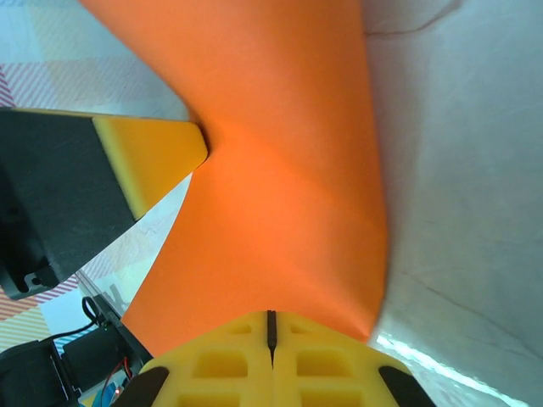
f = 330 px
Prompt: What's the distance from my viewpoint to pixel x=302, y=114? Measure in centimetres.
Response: 8.9 cm

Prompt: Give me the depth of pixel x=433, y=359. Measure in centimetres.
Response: 8.6 cm

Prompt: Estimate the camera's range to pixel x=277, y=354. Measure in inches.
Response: 2.6 in

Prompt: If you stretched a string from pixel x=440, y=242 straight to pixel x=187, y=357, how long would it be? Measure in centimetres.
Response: 6.0 cm

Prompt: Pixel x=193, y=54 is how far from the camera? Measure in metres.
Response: 0.116 m

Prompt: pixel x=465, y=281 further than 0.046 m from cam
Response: yes

